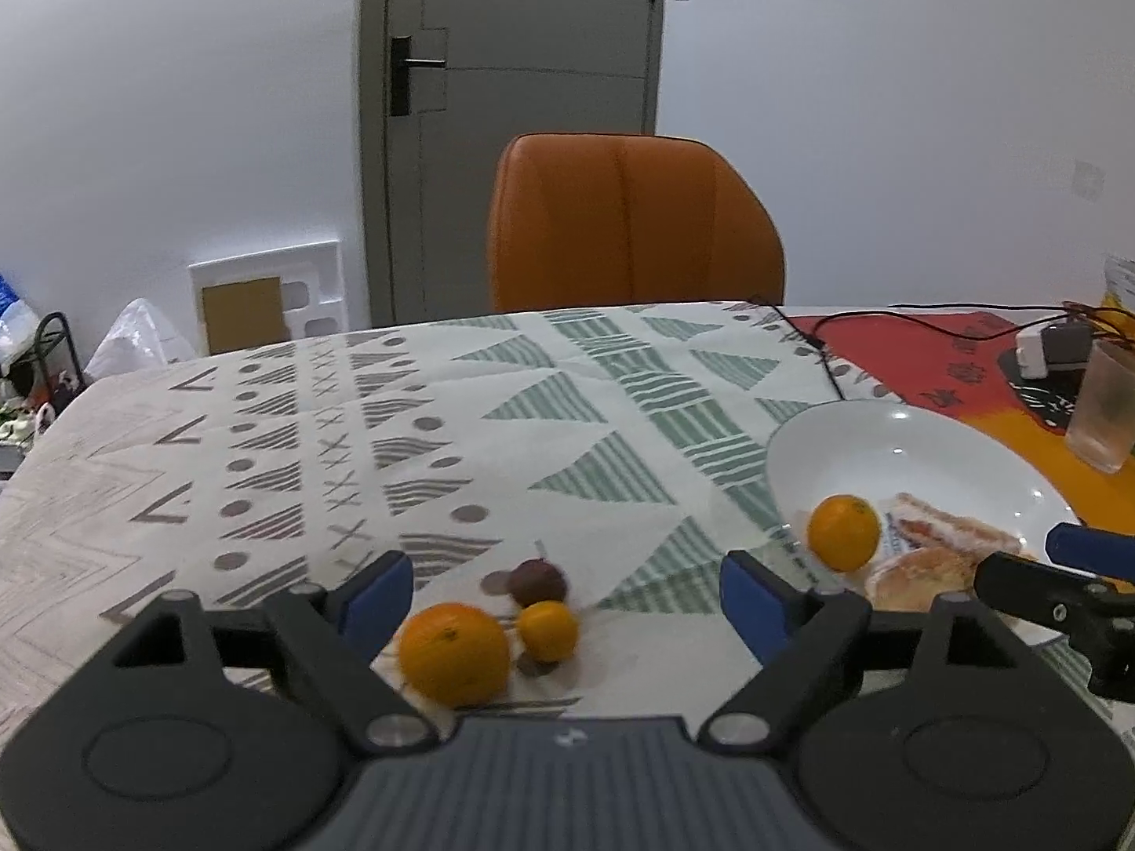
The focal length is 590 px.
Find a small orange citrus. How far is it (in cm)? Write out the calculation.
Location: (546, 624)
Endpoints: (523, 644), (576, 618)
Size in the image = √((576 - 523)² + (644 - 618)²) = 59 px
Actual size ≈ 2.3 cm
Distance from the camera = focal length × actual size / size in the image = 590 × 2.3 / 59 = 23.0 cm
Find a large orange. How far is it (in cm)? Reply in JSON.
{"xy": [450, 652], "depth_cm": 19.0}
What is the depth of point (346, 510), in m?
0.29
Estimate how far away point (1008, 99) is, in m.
0.61
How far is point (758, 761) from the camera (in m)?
0.05
